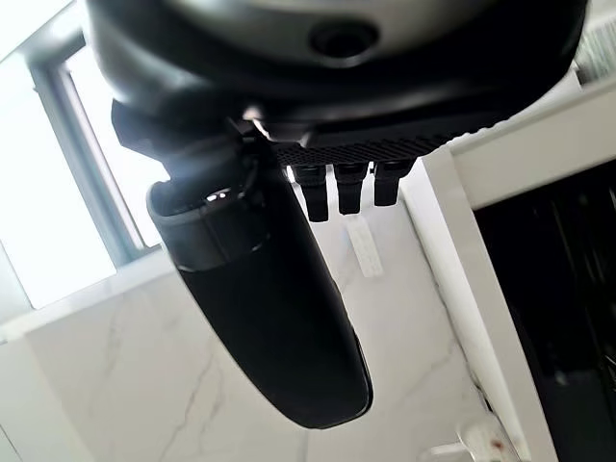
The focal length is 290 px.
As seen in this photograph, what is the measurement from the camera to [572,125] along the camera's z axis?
0.387m

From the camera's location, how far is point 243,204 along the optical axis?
2.48 inches

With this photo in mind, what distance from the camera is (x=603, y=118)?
37.7 centimetres

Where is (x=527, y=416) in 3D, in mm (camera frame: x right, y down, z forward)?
(328, 262, 430)

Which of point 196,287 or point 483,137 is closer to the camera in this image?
point 196,287

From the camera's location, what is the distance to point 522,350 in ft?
1.361

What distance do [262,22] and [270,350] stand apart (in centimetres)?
7.1

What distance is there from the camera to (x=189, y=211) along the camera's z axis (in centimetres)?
6.3

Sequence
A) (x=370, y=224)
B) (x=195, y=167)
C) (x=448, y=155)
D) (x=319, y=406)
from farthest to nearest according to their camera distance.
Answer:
(x=370, y=224)
(x=448, y=155)
(x=319, y=406)
(x=195, y=167)

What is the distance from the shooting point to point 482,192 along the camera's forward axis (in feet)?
1.396

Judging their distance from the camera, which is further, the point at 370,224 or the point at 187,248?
the point at 370,224

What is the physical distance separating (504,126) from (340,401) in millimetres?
464

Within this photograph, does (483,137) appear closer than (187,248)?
No

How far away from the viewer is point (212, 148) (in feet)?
0.197

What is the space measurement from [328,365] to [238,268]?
0.042 metres

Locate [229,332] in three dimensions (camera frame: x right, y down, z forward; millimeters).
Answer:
(-20, 24, 74)

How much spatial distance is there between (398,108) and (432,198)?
410 mm

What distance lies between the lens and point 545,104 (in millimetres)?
393

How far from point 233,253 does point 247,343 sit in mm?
26

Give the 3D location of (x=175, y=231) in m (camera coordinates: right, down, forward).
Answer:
(-0.028, -0.002, 0.063)

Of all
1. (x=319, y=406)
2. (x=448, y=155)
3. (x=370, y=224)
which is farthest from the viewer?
(x=370, y=224)

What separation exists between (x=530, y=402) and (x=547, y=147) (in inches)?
14.42

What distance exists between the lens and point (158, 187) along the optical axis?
64 millimetres
